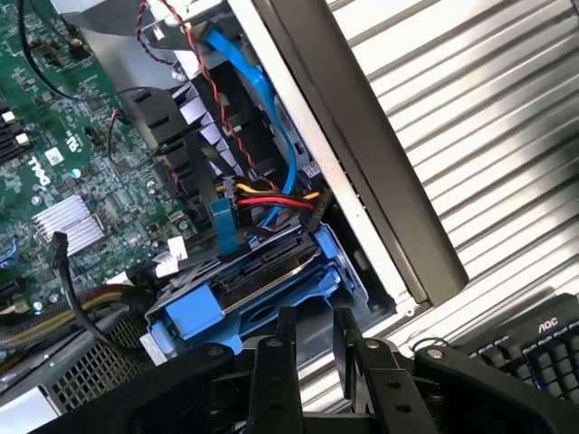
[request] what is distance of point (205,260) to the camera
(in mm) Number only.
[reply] 265
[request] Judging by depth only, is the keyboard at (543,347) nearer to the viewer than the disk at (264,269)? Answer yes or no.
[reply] no
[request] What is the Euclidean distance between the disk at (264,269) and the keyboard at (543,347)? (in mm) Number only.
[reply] 338
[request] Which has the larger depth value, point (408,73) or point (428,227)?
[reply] point (408,73)
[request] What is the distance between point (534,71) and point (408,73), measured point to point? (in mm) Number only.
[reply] 138
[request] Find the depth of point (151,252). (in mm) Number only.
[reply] 329
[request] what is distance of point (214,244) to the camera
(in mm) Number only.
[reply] 268
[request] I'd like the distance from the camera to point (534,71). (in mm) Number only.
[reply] 376
